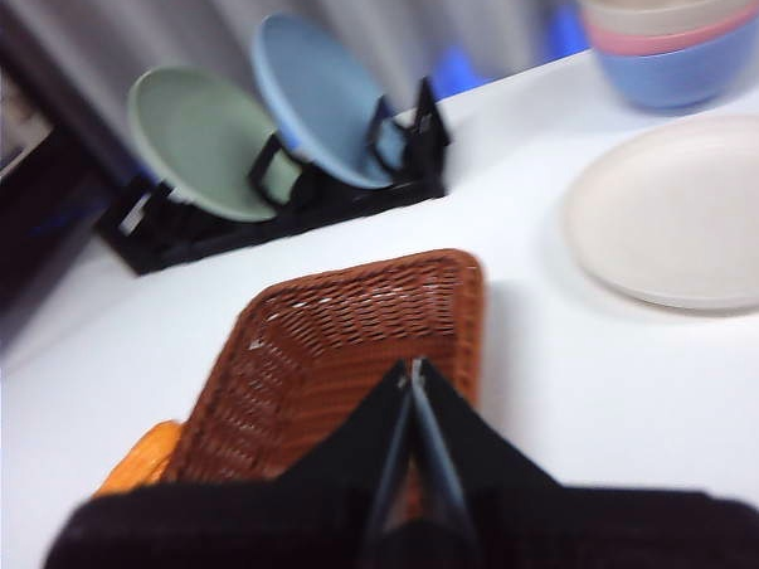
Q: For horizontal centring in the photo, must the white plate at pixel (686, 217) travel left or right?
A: left
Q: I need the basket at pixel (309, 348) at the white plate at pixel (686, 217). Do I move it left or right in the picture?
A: right
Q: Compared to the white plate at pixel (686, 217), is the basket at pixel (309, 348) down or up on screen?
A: down
